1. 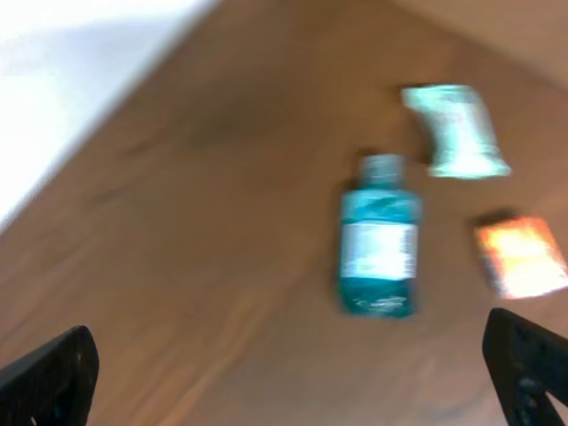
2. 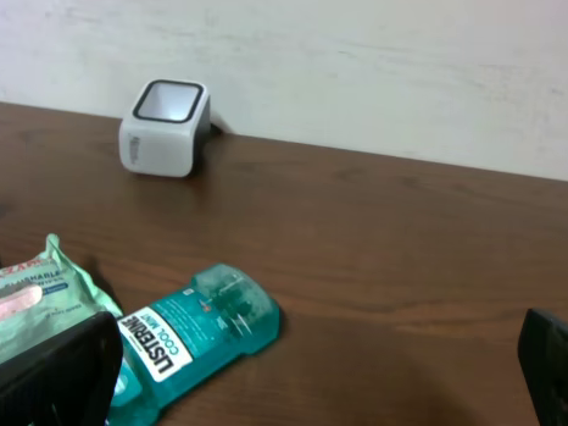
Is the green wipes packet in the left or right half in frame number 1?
right

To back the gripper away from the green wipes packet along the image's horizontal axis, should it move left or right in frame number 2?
right

